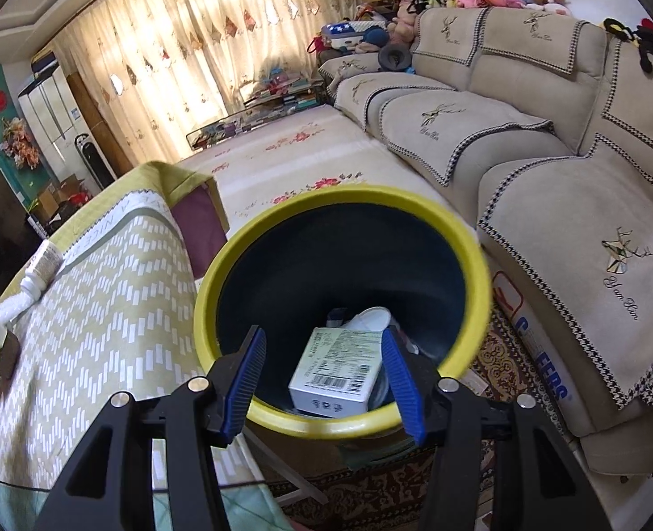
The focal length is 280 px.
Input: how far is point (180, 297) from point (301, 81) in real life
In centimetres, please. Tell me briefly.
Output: Just about 254.8 cm.
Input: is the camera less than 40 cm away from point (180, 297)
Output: Yes.
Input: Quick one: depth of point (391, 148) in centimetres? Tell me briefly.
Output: Somewhere near 116.0 cm.
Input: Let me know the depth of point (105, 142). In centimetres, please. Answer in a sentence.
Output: The depth is 180.8 cm.
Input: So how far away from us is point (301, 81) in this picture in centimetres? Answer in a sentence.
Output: It's roughly 210.1 cm from the lens.
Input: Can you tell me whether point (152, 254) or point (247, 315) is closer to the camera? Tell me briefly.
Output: Going with point (152, 254).
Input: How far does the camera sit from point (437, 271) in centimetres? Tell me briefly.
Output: Roughly 23.5 cm from the viewpoint.
